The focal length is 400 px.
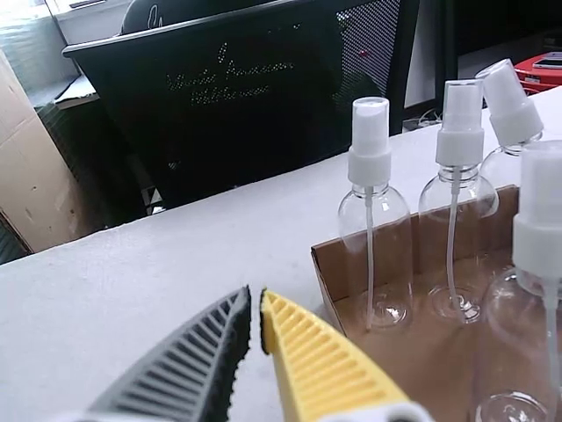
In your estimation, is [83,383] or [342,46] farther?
[342,46]

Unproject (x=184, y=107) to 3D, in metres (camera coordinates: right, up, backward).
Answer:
(-0.134, 0.152, -0.614)

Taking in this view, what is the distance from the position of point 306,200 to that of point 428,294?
0.190 m

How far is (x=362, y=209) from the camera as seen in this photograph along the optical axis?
0.228 metres

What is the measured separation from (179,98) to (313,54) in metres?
0.213

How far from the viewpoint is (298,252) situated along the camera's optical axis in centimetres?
38.9

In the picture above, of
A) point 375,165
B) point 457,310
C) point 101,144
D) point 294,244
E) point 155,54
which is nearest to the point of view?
point 375,165

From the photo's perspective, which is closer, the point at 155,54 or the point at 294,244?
the point at 294,244

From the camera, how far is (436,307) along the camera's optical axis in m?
0.290

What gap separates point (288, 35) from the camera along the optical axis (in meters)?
0.583

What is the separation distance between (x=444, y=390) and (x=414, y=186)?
0.268 meters

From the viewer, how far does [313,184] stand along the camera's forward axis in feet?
1.592

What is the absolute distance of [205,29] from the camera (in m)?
0.551

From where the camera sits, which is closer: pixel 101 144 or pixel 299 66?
pixel 299 66

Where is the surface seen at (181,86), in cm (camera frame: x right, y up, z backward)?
(-13.4, 17.7, -59.1)

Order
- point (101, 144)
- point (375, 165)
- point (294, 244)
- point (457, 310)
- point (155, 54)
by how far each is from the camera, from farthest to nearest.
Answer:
point (101, 144) > point (155, 54) > point (294, 244) > point (457, 310) > point (375, 165)

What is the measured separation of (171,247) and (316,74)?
371 millimetres

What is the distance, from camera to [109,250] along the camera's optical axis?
443 mm

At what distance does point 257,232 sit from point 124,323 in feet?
0.509

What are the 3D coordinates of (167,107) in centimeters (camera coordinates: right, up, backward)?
(-15.9, 15.0, -60.9)

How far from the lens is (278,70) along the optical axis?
2.008 feet

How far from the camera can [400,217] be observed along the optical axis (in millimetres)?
232

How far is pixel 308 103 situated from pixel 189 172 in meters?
0.234
